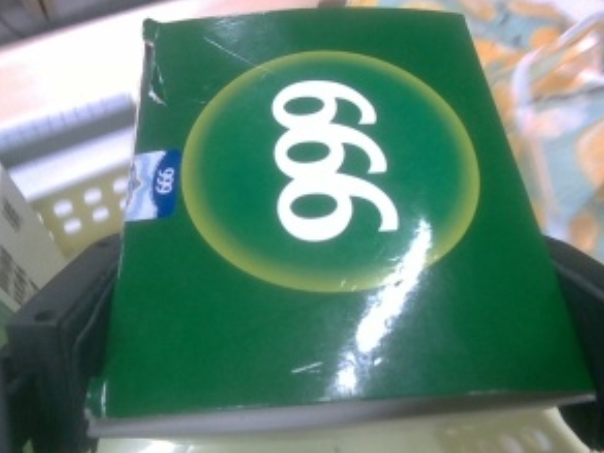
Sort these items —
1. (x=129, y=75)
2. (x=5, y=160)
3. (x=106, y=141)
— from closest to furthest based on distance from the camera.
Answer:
(x=5, y=160) → (x=106, y=141) → (x=129, y=75)

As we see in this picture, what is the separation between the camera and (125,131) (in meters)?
0.21

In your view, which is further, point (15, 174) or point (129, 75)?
point (129, 75)

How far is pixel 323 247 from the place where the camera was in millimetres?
70

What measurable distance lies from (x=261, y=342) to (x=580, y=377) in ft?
0.15

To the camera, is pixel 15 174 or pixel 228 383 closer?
pixel 228 383

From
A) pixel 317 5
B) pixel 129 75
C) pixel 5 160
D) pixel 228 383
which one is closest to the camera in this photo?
pixel 228 383

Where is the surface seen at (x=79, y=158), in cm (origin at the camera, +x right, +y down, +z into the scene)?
(-10.6, -3.2, 20.8)

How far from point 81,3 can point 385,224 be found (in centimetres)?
161.6

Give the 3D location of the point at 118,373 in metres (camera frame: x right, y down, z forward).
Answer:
(-0.026, 0.021, 0.062)

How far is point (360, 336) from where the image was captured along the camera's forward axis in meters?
0.06

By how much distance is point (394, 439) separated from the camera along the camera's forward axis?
0.22 meters

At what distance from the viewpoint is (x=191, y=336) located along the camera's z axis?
6.4 centimetres

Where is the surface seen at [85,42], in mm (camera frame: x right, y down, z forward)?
(-181, -154, 365)

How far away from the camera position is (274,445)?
0.683 ft

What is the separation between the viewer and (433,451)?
216 mm

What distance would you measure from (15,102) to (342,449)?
0.32 m

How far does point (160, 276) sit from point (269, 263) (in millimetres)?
17

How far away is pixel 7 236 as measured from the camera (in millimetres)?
158

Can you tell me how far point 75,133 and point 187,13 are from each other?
263 millimetres

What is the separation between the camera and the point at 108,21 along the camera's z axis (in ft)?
1.26

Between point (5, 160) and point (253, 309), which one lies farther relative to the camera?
point (5, 160)

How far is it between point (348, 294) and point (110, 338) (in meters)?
0.04
